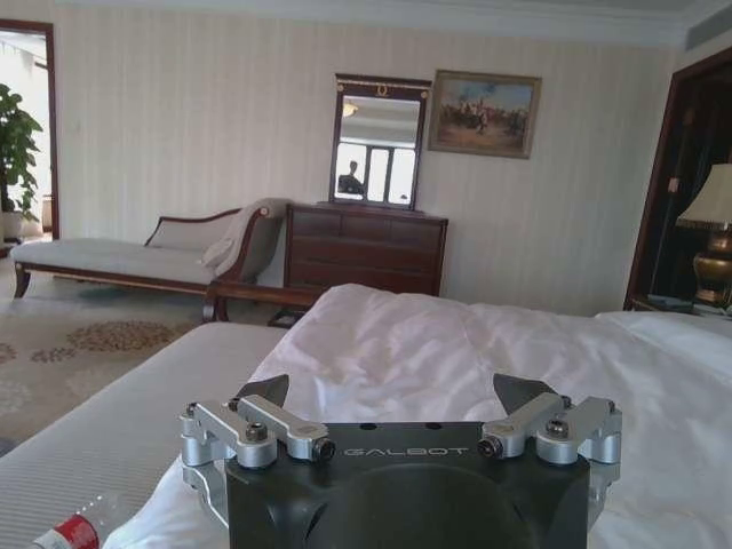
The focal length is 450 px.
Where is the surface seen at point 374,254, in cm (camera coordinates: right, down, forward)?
(4.4, -18.9, 326.5)

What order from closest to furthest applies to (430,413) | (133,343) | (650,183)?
(430,413), (133,343), (650,183)

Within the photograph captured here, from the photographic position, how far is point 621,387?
1.04 meters

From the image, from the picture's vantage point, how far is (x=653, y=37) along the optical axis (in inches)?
130.92

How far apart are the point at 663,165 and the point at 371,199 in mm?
2230

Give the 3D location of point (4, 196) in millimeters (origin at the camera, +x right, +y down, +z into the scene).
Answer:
(-3798, -882, 4656)

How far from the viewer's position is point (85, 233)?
12.672ft

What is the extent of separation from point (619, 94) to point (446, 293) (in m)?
2.02

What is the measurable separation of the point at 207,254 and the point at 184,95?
1411 millimetres

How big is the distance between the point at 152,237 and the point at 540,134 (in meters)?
3.23

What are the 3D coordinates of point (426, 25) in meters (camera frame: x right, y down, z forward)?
(0.438, -1.943, 3.412)

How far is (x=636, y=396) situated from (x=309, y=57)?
3380mm

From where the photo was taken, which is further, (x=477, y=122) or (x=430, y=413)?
(x=477, y=122)

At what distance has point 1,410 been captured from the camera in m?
1.86

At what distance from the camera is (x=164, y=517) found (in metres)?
0.45

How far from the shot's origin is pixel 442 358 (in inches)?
43.06

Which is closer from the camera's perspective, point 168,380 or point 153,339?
point 168,380

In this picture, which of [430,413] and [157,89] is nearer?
[430,413]

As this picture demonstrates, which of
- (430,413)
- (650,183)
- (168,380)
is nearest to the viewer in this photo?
(430,413)

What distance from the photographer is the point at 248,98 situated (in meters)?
3.59

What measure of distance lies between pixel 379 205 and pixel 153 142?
1.93 m

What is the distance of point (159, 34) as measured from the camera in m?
3.54

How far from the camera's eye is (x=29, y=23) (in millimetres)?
3557
